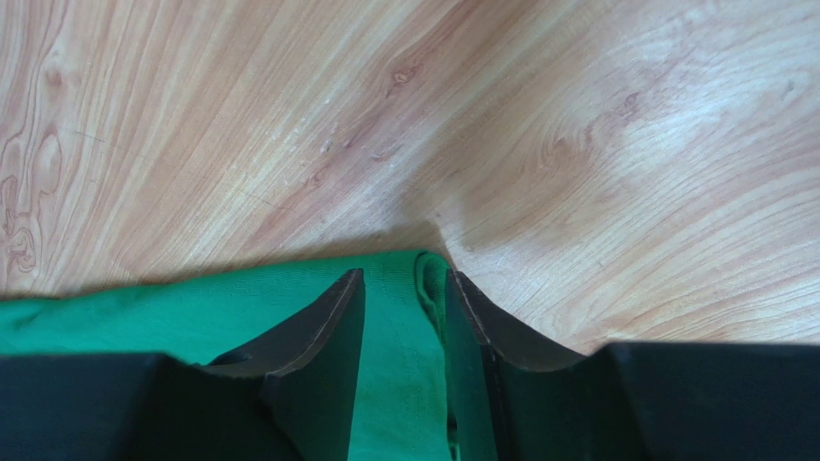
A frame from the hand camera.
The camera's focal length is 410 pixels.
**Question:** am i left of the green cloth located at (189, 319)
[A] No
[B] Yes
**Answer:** [A] No

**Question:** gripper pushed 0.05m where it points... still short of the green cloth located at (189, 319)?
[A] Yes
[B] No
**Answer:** [B] No

